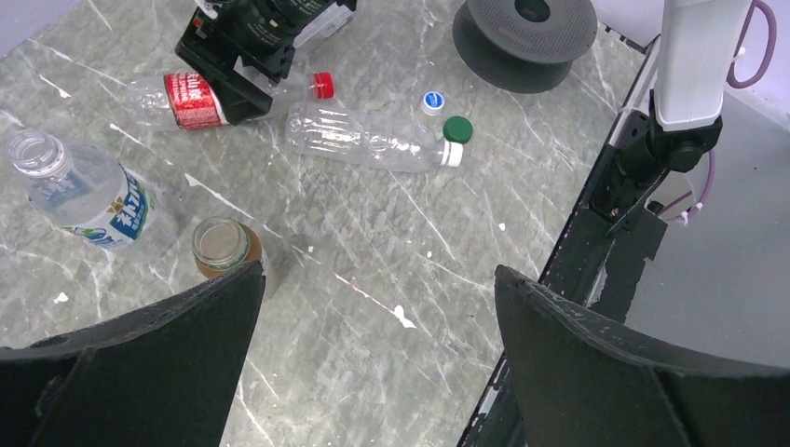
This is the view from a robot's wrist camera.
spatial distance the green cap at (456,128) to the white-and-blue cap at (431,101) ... 2 inches
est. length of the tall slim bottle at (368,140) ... 9 inches
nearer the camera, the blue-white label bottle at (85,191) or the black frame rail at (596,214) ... the blue-white label bottle
